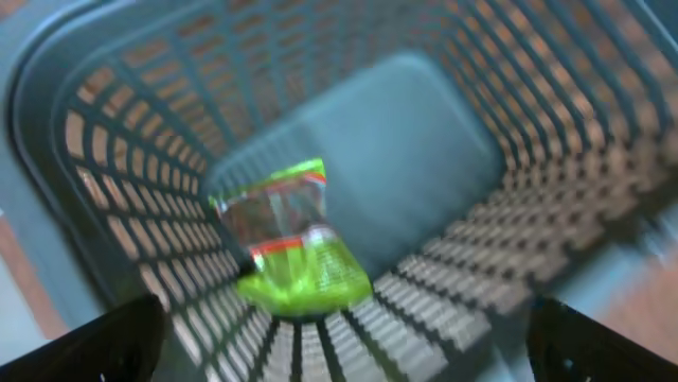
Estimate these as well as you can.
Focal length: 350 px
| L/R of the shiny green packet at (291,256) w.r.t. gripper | Left. |
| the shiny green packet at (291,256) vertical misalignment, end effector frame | Down: 5.6 inches. |
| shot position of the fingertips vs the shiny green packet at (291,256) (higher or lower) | Lower. |
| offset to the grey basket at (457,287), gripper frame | Right: 3.6 inches, then down: 4.5 inches, then forward: 5.5 inches. |
